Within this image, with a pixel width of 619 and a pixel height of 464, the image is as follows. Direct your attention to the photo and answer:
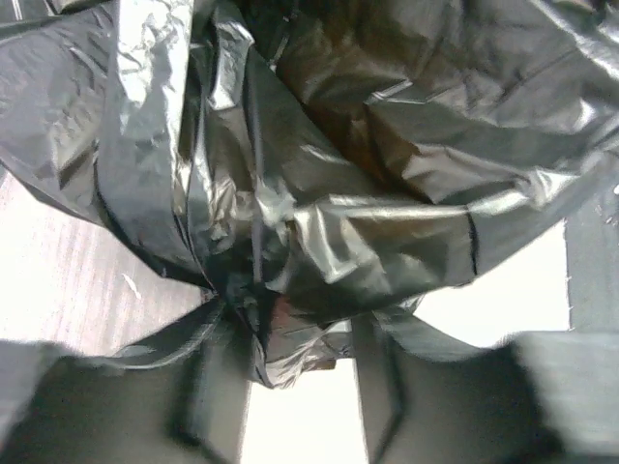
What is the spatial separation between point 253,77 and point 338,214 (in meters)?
0.045

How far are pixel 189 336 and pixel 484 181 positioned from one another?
77 mm

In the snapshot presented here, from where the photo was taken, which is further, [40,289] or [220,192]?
[40,289]

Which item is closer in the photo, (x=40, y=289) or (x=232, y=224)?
(x=232, y=224)

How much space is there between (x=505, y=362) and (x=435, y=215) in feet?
0.181

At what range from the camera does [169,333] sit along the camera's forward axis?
0.086 metres

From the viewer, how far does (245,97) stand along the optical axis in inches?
3.81

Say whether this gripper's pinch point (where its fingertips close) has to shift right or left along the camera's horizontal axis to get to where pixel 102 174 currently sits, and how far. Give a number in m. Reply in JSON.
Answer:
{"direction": "left", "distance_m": 0.044}

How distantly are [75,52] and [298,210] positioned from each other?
0.248 ft

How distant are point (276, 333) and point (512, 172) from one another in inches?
2.80

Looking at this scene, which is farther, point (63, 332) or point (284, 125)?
point (63, 332)

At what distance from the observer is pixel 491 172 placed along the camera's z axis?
0.090 meters

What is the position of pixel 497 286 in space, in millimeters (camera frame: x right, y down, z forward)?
(164, 46, 331)

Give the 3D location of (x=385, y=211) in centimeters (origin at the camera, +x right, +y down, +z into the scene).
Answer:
(1.7, -0.5, 8.6)

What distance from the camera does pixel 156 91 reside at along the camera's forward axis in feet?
0.267

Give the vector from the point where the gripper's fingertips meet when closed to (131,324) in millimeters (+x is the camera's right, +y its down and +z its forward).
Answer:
(-137, 52, 145)

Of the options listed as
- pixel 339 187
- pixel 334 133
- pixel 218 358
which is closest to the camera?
pixel 218 358

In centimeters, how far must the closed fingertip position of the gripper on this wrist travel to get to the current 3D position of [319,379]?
17.9

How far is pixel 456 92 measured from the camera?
103 mm

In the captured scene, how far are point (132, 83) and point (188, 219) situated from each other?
32 millimetres

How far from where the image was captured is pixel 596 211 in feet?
1.172

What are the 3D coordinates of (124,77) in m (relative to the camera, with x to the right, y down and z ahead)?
(-0.040, -0.034, 0.081)

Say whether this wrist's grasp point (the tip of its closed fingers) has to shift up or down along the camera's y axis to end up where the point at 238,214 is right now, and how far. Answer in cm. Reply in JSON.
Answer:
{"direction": "up", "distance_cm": 2.3}

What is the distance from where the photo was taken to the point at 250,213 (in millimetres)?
88

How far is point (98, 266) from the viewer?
0.989ft

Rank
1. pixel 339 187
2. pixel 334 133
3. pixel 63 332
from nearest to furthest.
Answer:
pixel 339 187, pixel 334 133, pixel 63 332

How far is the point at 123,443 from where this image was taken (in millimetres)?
42
